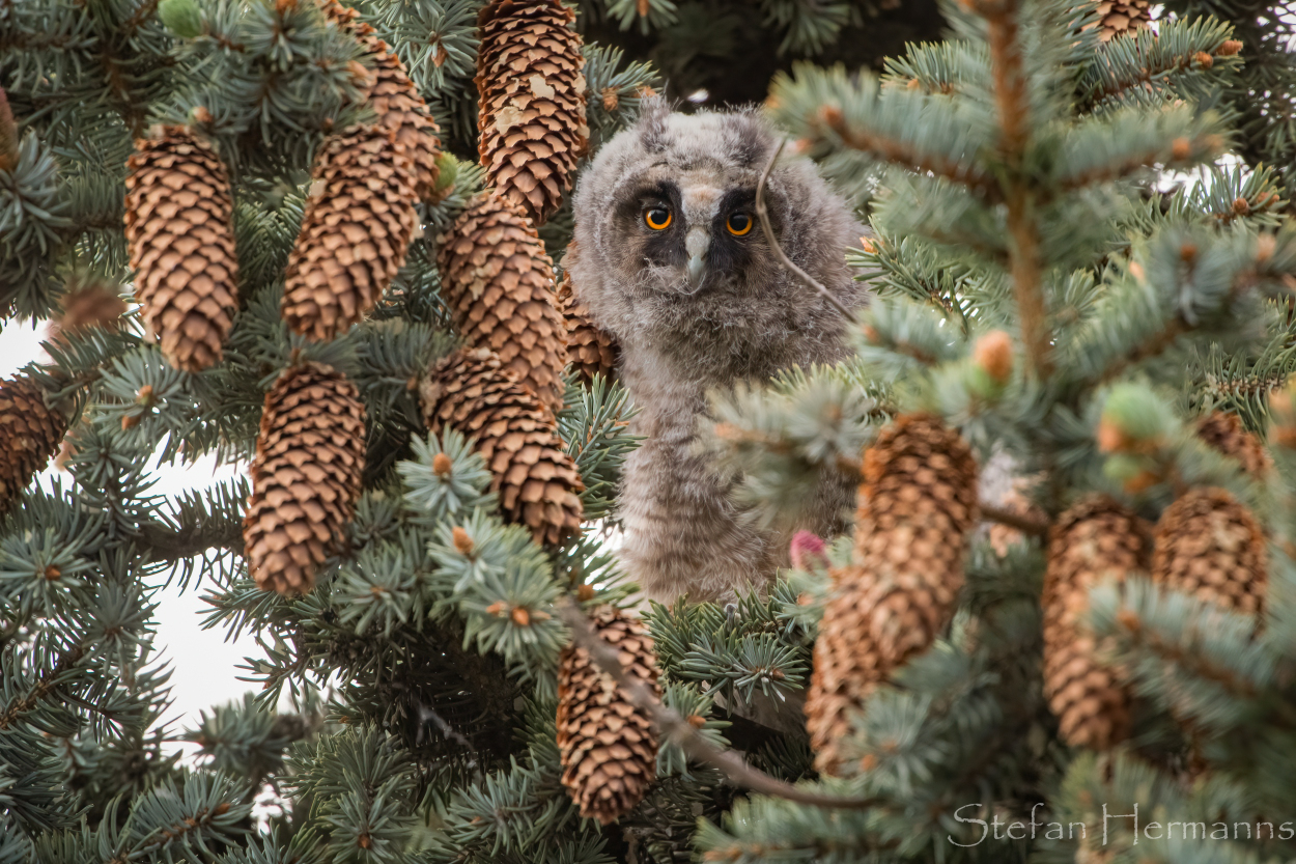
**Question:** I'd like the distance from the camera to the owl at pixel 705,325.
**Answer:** 62.5 cm

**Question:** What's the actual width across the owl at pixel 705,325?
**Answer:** 9.4 cm

